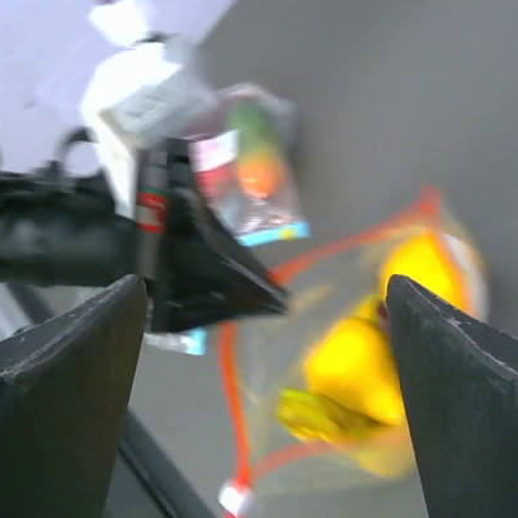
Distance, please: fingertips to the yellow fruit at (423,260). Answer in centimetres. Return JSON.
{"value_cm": 22.4}
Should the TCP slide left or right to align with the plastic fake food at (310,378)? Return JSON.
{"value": "right"}
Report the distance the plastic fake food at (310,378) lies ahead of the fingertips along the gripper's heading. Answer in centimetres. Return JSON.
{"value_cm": 8.2}
